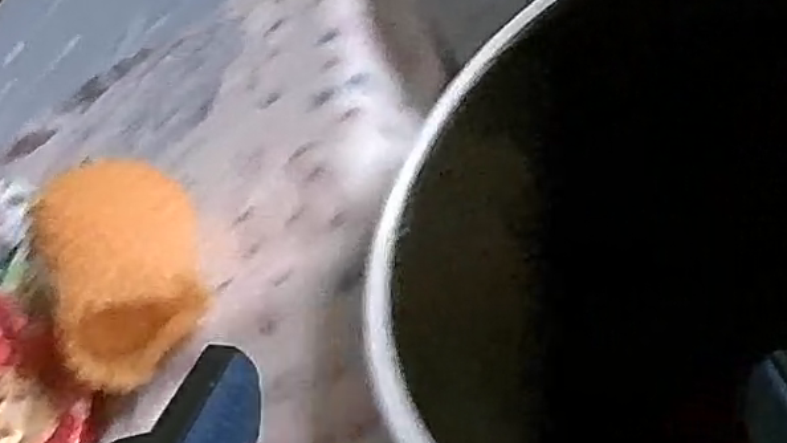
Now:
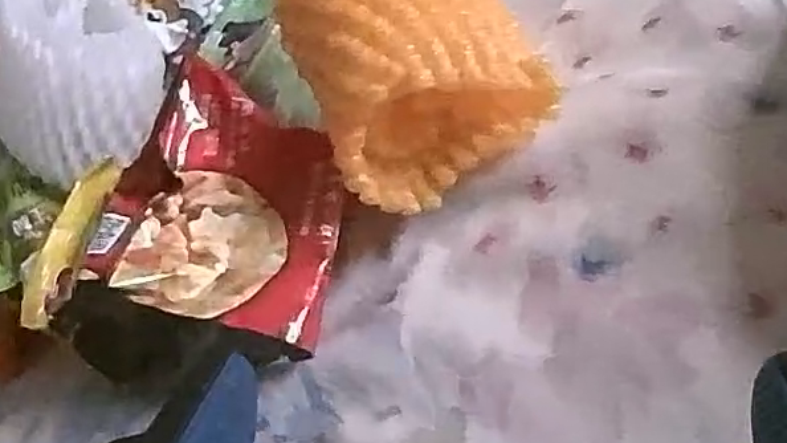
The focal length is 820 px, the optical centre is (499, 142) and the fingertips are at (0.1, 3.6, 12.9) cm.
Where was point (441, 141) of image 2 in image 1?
[151, 330]
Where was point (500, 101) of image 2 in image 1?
[161, 307]
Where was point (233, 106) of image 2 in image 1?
[12, 322]
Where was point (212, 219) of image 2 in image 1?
[11, 404]
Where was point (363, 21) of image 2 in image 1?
[67, 261]
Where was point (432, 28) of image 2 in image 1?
[111, 260]
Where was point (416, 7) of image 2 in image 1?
[102, 244]
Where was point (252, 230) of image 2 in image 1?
[36, 409]
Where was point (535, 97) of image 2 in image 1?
[188, 300]
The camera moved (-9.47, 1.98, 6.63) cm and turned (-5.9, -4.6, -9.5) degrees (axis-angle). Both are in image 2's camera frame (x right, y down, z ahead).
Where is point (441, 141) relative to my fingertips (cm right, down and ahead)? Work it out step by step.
Same point in image 1: (151, 330)
Lens distortion: too large to triangulate
Depth by eye ≈ 19.5 cm
Right of the camera = (x - centre x) · depth / focal length = (441 - 499) · 19.5 / 820 = -1.4 cm
Down from the camera = (y - centre y) · depth / focal length = (141 - 142) · 19.5 / 820 = 0.0 cm
From the fingertips = (right, down, depth) - fingertips = (-1.4, 0.0, 19.5) - (0.1, 3.6, 12.9) = (-1.5, -3.6, 6.6) cm
Between the fingers? no
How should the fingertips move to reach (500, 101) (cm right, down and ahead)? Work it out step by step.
Same point in image 1: (161, 307)
Lens distortion: too large to triangulate
Depth by eye ≈ 19.1 cm
Right of the camera = (x - centre x) · depth / focal length = (500 - 499) · 19.1 / 820 = 0.0 cm
Down from the camera = (y - centre y) · depth / focal length = (101 - 142) · 19.1 / 820 = -1.0 cm
From the fingertips = (right, down, depth) - fingertips = (0.0, -1.0, 19.1) - (0.1, 3.6, 12.9) = (-0.1, -4.6, 6.2) cm
Between the fingers? no
